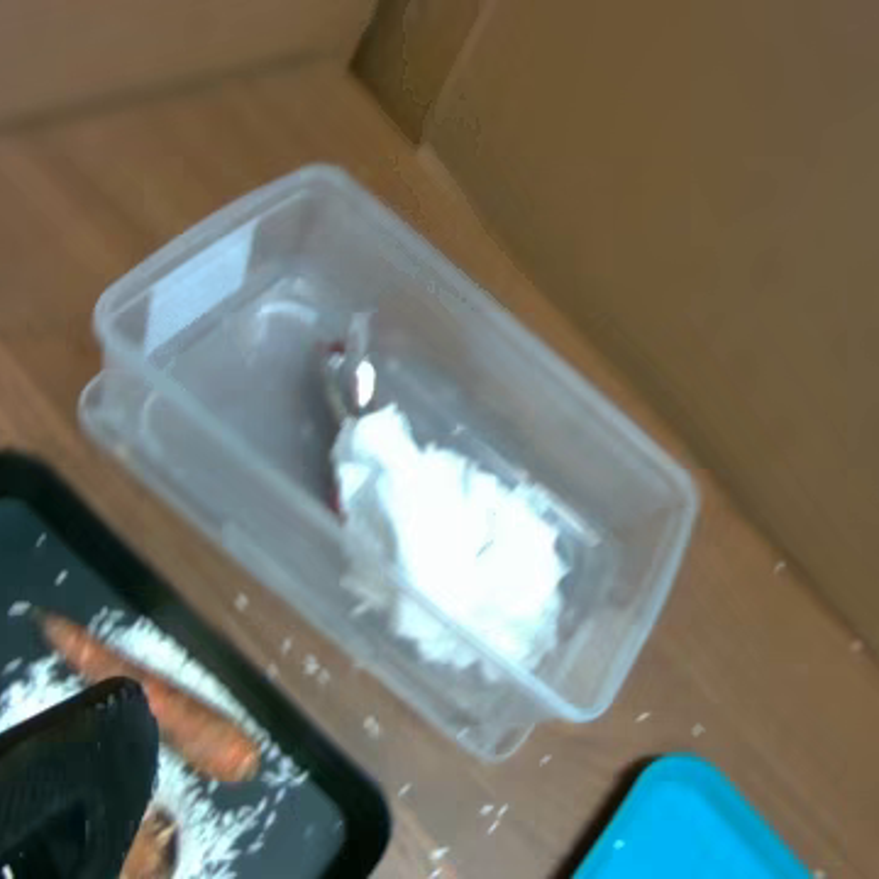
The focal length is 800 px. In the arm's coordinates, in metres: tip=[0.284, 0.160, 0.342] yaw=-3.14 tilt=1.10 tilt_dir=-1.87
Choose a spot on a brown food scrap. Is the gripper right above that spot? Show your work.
Brown food scrap: pixel (201, 733)
Where the gripper would land: (134, 871)
Gap right in the picture ≈ 0.011 m
Gap up in the picture ≈ 0.057 m
Picture right, in the arm's axes = (cos(yaw), sin(yaw)) = (cos(-3.14), sin(-3.14)) = (-1.000, -0.002)
Picture up, in the arm's axes = (-sin(yaw), cos(yaw)) = (0.002, -1.000)
Move = gap right * picture right + gap up * picture up = 0.011 * (-1.000, -0.002) + 0.057 * (0.002, -1.000) = (-0.011, -0.057) m
New position = tip + move = (0.284, 0.160) + (-0.011, -0.057) = (0.273, 0.103) m
Distance to move = sqrt((-0.011)^2 + (-0.057)^2) = 0.058 m
Lined up (within 0.02 m)? 0.058 >= 0.02, so no
